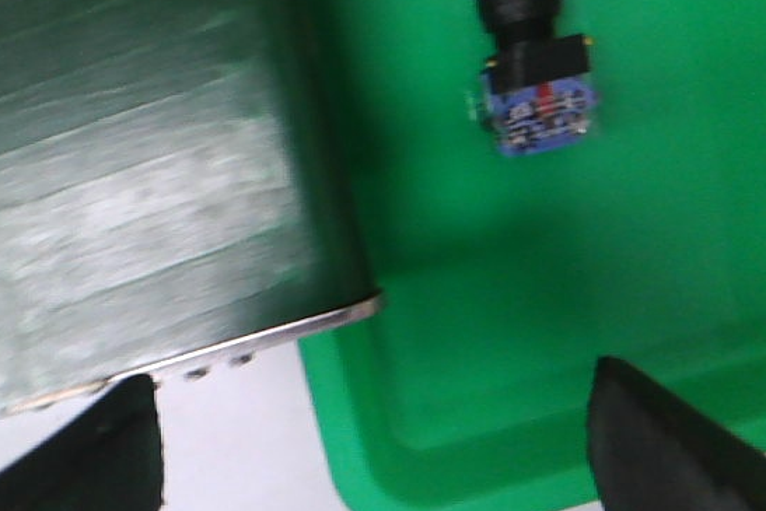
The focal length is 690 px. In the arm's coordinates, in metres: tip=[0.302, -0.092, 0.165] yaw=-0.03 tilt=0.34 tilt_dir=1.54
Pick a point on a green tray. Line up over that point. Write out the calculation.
Green tray: at (658, 241)
Where the gripper would land: (383, 304)
Gap right in the image ≈ 0.109 m
Gap up in the image ≈ 0.022 m
Image right, in the arm's axes = (cos(yaw), sin(yaw)) = (cos(-0.03), sin(-0.03)) = (1.000, -0.030)
Image up, in the arm's axes = (-sin(yaw), cos(yaw)) = (0.030, 1.000)
Move = gap right × image right + gap up × image up = 0.109 × (1.000, -0.030) + 0.022 × (0.030, 1.000) = (0.110, 0.019) m
Target = tip + move = (0.302, -0.092) + (0.110, 0.019) = (0.412, -0.073) m
Distance to move = √(0.110² + 0.019²) = 0.112 m
Lined up before the move (within 0.02 m)? 0.112 ≥ 0.02, so no
